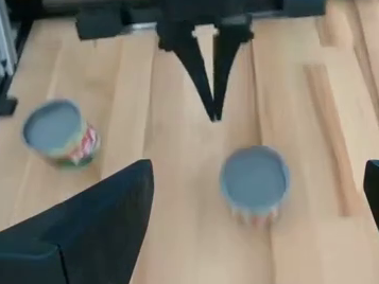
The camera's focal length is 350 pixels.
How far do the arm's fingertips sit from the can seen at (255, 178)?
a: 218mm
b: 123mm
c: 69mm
a: 218mm
